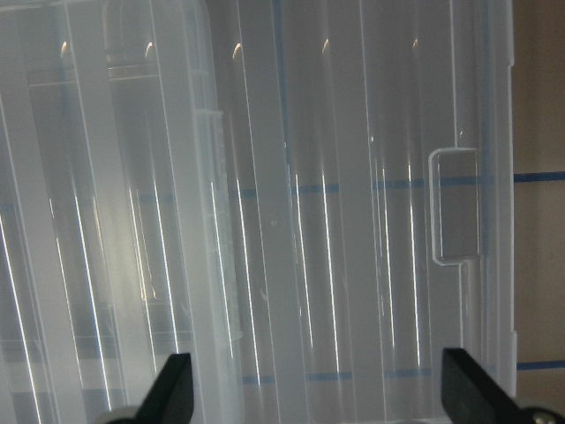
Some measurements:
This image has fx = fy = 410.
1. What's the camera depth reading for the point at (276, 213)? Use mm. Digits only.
483
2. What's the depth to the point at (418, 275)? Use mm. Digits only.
493
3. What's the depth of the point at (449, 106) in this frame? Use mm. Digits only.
463
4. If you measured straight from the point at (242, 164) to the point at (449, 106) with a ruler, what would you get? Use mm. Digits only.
244
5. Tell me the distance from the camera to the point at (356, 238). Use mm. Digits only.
487
